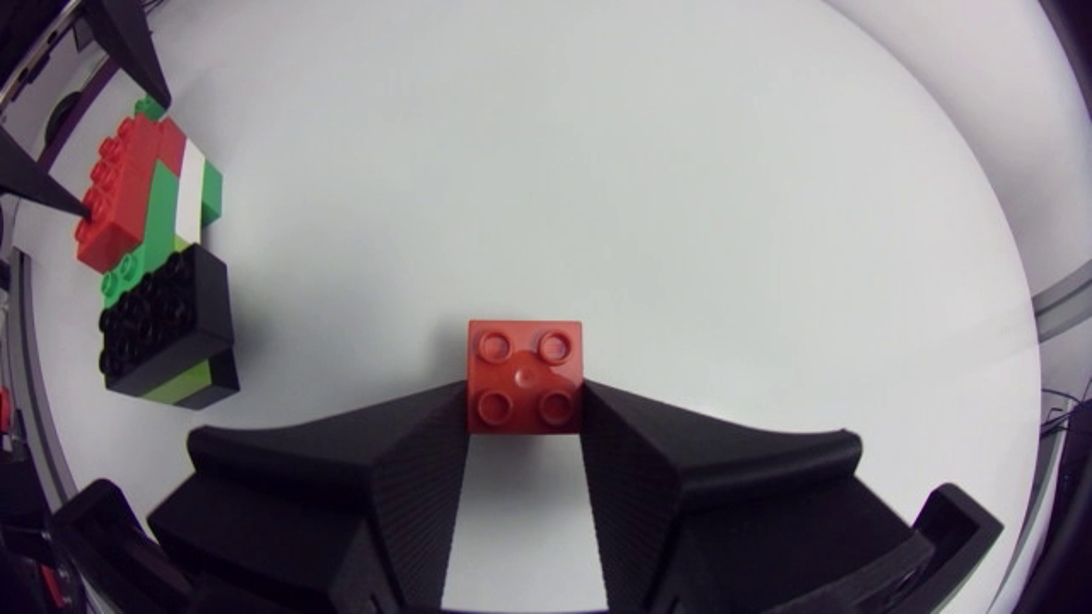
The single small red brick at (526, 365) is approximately 1.3 inches in width.
